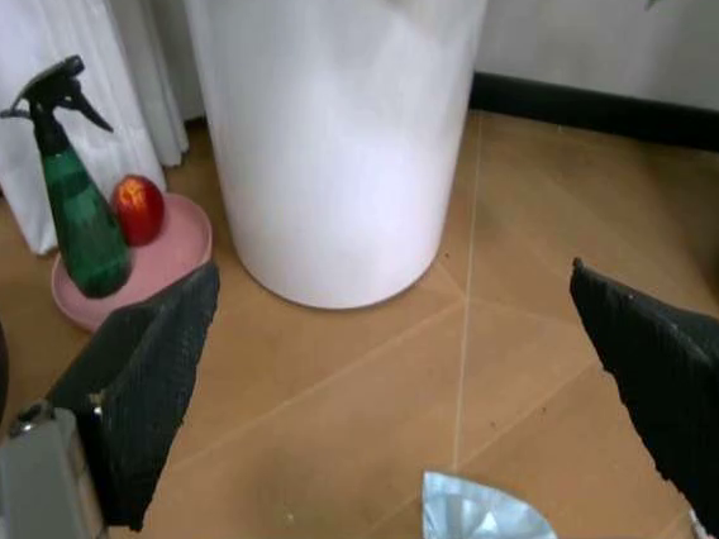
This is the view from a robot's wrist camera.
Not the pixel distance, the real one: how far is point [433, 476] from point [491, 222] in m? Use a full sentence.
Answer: The 3D distance between point [433, 476] and point [491, 222] comes to 0.360 m.
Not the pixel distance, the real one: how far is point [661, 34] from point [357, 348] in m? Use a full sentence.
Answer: The 3D distance between point [661, 34] and point [357, 348] comes to 0.724 m.
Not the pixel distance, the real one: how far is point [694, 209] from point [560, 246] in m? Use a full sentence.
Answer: The 3D distance between point [694, 209] and point [560, 246] comes to 0.277 m.
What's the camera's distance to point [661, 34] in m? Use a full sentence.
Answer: The distance between the lens and point [661, 34] is 0.752 m.
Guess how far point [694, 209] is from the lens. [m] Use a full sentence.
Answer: In camera coordinates, point [694, 209] has a depth of 0.713 m.
